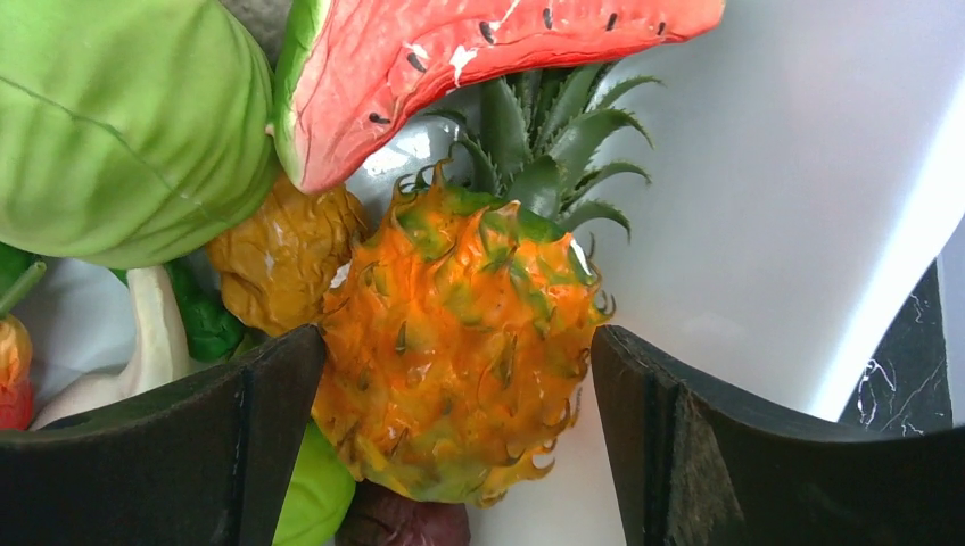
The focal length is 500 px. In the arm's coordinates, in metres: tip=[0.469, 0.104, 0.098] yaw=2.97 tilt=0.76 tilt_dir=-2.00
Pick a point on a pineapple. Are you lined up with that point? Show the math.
Pineapple: at (479, 284)
Spot straight below the gripper: (455, 334)
Error right in the picture ~ 0.002 m
Error up in the picture ~ 0.018 m
Picture right, in the arm's axes = (cos(yaw), sin(yaw)) = (cos(2.97), sin(2.97)) = (-0.985, 0.171)
Picture up, in the arm's axes = (-sin(yaw), cos(yaw)) = (-0.171, -0.985)
Move = error right * picture right + error up * picture up = 0.002 * (-0.985, 0.171) + 0.018 * (-0.171, -0.985) = (-0.005, -0.017) m
Goal = tip + move = (0.469, 0.104) + (-0.005, -0.017) = (0.464, 0.087) m
Length of the move = sqrt((-0.005)**2 + (-0.017)**2) = 0.018 m
Lined up (within 0.02 m)? 0.018 < 0.02, so yes
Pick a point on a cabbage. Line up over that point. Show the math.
Cabbage: at (115, 125)
Spot straight below the gripper: (455, 334)
Error right in the picture ~ -0.076 m
Error up in the picture ~ 0.055 m
Picture right, in the arm's axes = (cos(yaw), sin(yaw)) = (cos(2.97), sin(2.97)) = (-0.985, 0.171)
Picture up, in the arm's axes = (-sin(yaw), cos(yaw)) = (-0.171, -0.985)
Move = error right * picture right + error up * picture up = -0.076 * (-0.985, 0.171) + 0.055 * (-0.171, -0.985) = (0.065, -0.067) m
Goal = tip + move = (0.469, 0.104) + (0.065, -0.067) = (0.534, 0.037) m
Length of the move = sqrt(0.065**2 + (-0.067)**2) = 0.093 m
Already lined up (within 0.02 m)? 0.093 >= 0.02, so no
